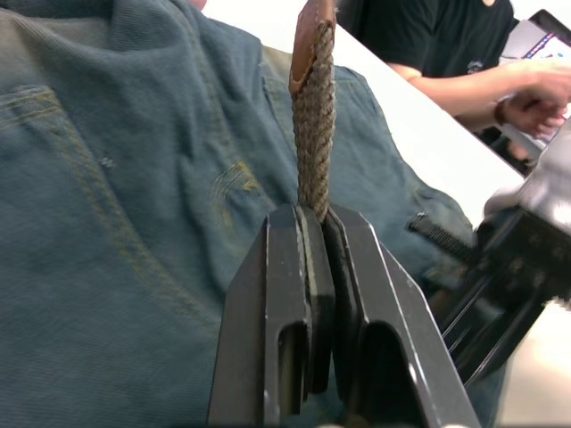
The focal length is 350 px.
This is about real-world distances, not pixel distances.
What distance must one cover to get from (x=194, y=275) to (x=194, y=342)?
0.032m

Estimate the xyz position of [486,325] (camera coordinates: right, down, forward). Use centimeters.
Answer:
(9.6, 5.4, 16.6)

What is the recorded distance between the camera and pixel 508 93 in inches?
27.38

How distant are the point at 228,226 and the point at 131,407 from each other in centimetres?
9.3

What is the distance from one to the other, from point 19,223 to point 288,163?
0.149 meters

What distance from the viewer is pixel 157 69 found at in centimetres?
17.7

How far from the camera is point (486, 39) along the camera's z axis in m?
0.853

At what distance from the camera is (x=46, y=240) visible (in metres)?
0.141

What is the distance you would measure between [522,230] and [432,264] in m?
0.088

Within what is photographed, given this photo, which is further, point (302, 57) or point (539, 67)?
point (539, 67)

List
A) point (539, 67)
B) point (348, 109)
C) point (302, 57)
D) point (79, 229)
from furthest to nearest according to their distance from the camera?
point (539, 67), point (348, 109), point (79, 229), point (302, 57)

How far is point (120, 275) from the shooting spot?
6.11 inches

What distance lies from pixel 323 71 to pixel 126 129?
12.0 centimetres

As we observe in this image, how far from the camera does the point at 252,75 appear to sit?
257 mm

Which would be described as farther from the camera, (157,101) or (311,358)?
(157,101)

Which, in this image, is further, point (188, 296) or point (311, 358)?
point (188, 296)

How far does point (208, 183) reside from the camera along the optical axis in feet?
0.640

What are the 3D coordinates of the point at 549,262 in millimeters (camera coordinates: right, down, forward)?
(122, 23, 160)

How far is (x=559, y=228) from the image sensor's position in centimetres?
16.0

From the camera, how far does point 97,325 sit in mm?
142

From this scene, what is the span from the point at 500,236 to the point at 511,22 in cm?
94.6

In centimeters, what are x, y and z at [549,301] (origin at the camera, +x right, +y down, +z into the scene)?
(12.2, 4.1, 16.0)

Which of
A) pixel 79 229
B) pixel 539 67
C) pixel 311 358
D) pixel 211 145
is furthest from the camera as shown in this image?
pixel 539 67
